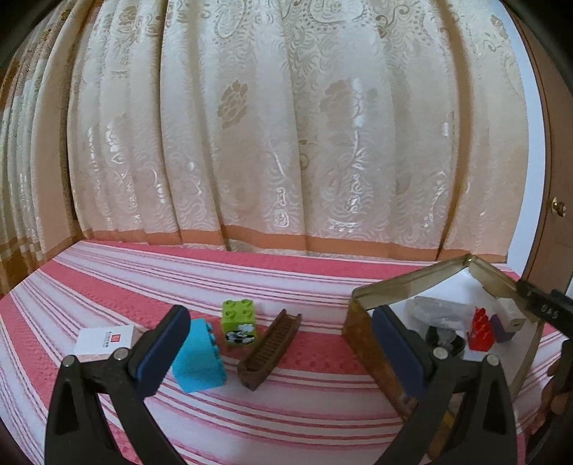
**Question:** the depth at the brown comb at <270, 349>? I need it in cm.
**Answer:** The brown comb at <270, 349> sits about 18.6 centimetres away.

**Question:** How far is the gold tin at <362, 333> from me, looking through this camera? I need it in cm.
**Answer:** About 18.0 centimetres from the camera.

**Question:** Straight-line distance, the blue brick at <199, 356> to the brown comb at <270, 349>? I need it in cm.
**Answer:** Around 6.6 centimetres, point to point.

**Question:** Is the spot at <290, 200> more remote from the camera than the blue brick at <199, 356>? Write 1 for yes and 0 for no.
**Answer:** 1

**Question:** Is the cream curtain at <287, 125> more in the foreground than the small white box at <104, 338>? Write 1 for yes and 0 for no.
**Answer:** 0

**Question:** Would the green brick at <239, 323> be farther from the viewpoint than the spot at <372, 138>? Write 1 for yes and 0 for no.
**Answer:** 0

